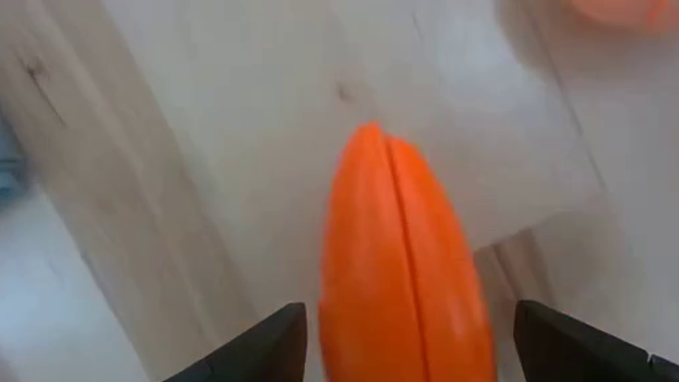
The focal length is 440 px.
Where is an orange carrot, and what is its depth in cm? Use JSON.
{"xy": [406, 339], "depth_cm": 8.3}
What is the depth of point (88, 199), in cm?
11.7
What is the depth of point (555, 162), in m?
0.11
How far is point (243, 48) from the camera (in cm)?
11.0
